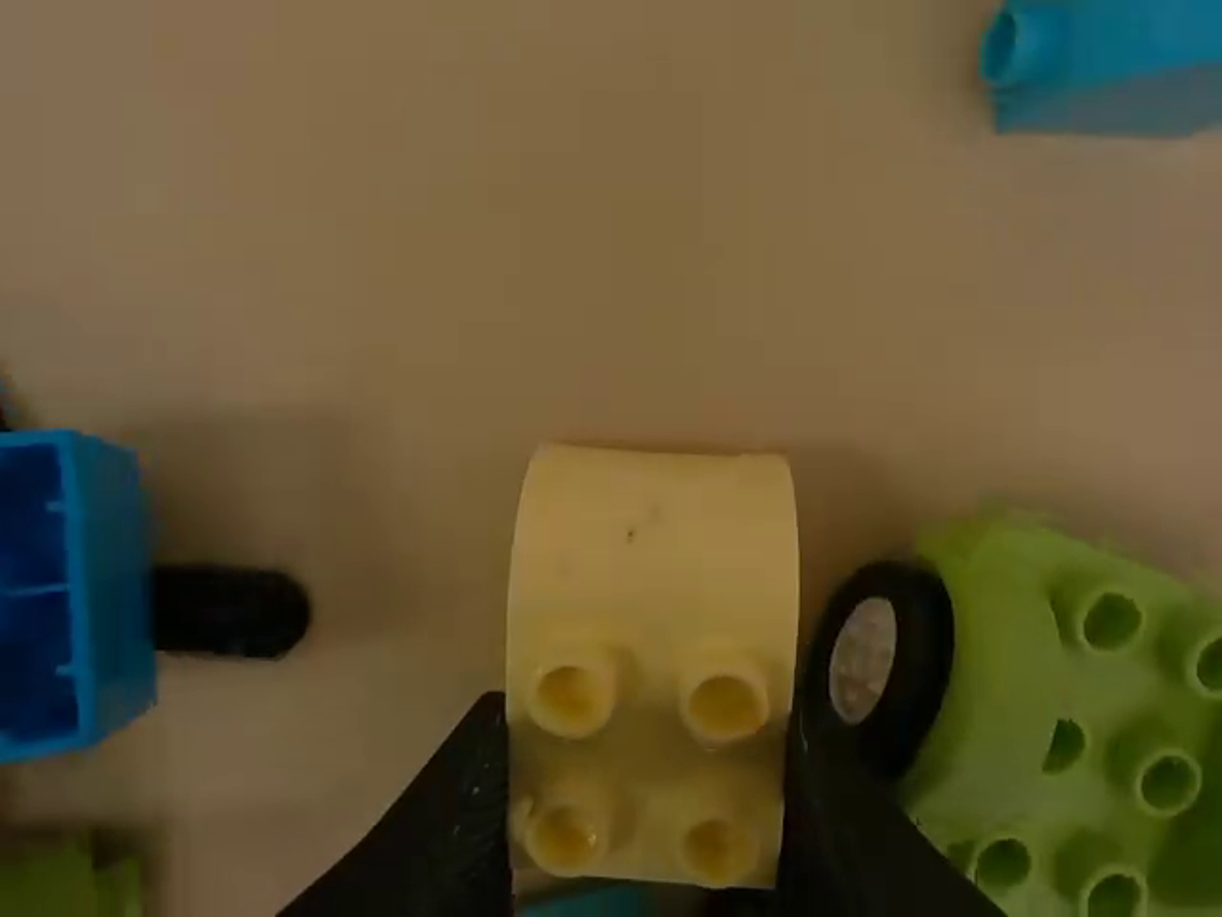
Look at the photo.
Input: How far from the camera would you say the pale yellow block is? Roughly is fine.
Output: 8 cm, roughly.
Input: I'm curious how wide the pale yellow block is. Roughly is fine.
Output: Somewhere near 3 cm.
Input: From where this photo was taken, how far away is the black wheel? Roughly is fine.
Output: It's 9 cm away.
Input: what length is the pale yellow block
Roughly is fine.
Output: Roughly 5 cm at its longest.
